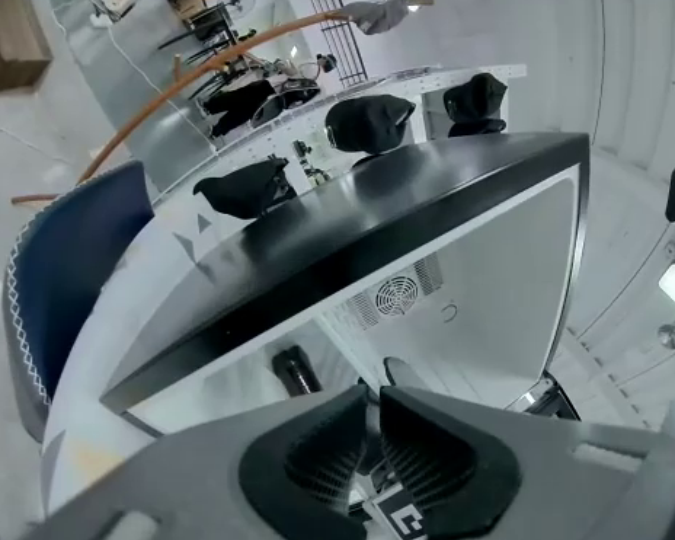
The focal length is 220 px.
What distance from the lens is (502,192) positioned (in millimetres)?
106

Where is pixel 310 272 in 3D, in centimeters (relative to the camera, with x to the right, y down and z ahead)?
(-1.3, 0.1, 10.8)

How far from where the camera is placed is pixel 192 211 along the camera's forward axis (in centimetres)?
48.8

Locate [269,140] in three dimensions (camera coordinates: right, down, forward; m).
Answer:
(-0.195, -0.356, 0.564)

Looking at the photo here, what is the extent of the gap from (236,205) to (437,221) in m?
0.60

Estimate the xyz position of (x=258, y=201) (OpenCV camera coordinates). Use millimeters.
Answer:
(-218, -185, 586)

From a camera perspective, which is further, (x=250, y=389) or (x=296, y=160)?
(x=296, y=160)

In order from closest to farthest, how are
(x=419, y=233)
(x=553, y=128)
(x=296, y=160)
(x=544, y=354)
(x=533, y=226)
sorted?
(x=419, y=233)
(x=533, y=226)
(x=544, y=354)
(x=296, y=160)
(x=553, y=128)

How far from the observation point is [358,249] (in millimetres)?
108

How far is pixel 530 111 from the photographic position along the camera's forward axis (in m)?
1.14

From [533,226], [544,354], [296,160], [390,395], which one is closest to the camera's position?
[390,395]

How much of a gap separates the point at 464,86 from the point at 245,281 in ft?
2.78

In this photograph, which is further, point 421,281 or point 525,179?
point 421,281

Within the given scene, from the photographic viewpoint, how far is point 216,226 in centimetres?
55.8

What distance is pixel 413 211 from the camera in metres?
0.10

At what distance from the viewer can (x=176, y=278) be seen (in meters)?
0.34

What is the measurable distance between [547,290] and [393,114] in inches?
22.73

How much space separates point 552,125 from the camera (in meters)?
1.04

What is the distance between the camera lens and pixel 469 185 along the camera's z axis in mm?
102

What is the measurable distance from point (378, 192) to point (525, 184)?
10.3 cm

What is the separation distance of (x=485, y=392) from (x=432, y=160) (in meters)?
0.39

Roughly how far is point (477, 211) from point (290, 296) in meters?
0.12

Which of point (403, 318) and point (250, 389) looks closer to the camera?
point (250, 389)
